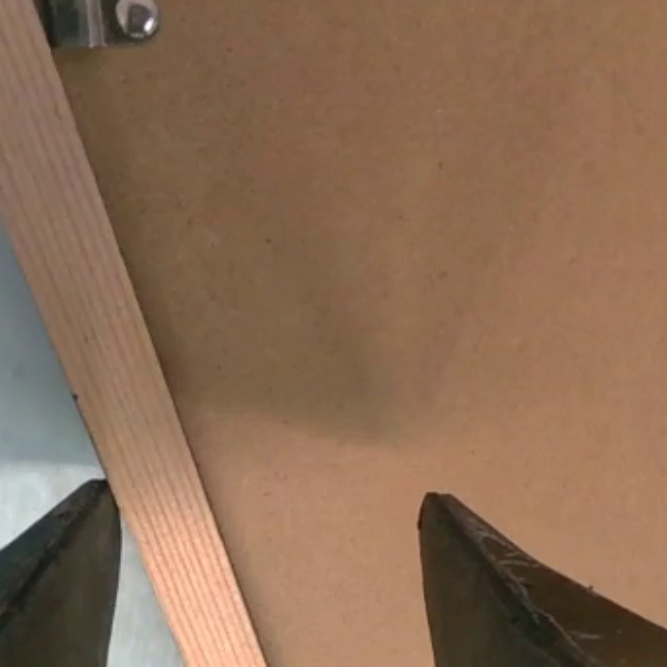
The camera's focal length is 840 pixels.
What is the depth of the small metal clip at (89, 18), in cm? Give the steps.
True size: about 1.7 cm
Opposite edges: (41, 18), (158, 18)
Size in pixels = 158 - 41 = 117 px
Distance = focal length * true size / size in pixels = 840 * 1.7 / 117 = 12.2 cm
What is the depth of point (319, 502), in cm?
17.3
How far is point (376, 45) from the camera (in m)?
0.14
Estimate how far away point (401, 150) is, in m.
0.15
